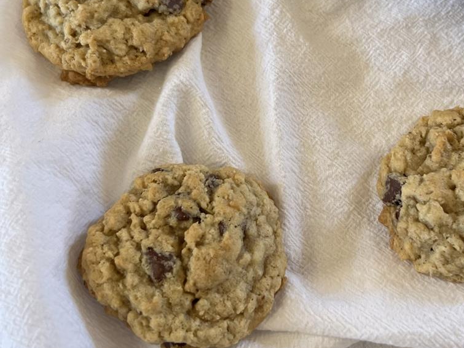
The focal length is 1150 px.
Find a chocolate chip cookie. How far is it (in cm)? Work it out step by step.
Pixel: (187, 258)
Edge pixels: (85, 283), (280, 235)
Apparent span = √((280 − 85)² + (283 − 235)²) = 201 px
Real span ≈ 7.5 cm
Depth = focal length × real span ÷ apparent span = 1150 × 7.5 ÷ 201 = 42.9 cm
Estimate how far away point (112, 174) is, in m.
0.456
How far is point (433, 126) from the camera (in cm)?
45.4
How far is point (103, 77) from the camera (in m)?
0.466
